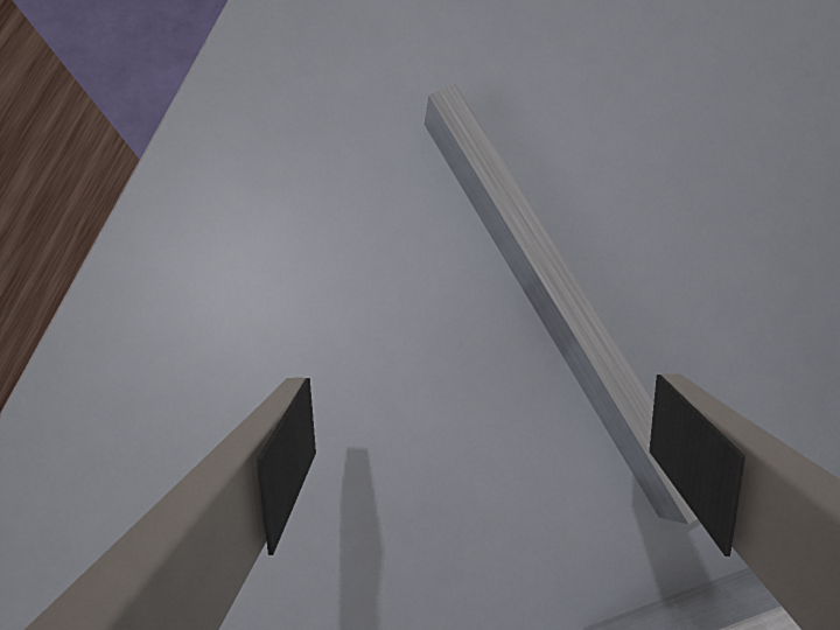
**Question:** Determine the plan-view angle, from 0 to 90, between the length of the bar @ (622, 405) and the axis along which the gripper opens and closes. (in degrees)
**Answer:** 62

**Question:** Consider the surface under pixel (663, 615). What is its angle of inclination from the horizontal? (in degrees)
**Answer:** 90

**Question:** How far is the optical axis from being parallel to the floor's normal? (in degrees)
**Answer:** 15

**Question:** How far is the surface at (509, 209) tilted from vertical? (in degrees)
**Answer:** 90

